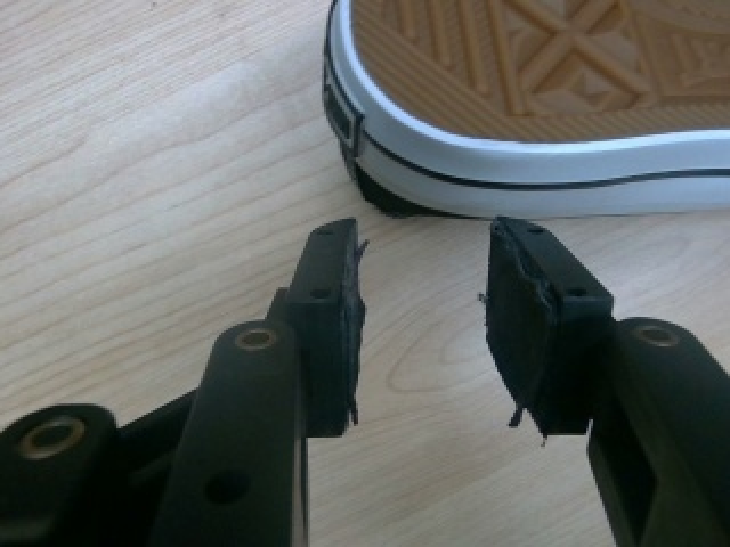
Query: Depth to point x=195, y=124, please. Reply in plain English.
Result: In this image, the depth of point x=195, y=124 is roughly 182 millimetres.
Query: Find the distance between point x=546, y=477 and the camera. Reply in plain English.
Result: Along the camera's viewing axis, point x=546, y=477 is 182 millimetres out.
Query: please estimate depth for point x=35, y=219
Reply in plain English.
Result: In camera coordinates, point x=35, y=219 has a depth of 182 millimetres.
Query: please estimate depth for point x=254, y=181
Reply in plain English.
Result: As far as I can tell, point x=254, y=181 is 182 millimetres from the camera.
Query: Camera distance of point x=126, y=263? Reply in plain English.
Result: The camera sees point x=126, y=263 at a depth of 182 millimetres.
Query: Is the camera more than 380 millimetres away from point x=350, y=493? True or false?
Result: False.
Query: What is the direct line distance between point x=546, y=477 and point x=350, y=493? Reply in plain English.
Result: Measured point to point, point x=546, y=477 and point x=350, y=493 are 74 millimetres apart.
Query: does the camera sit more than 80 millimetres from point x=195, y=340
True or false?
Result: True.
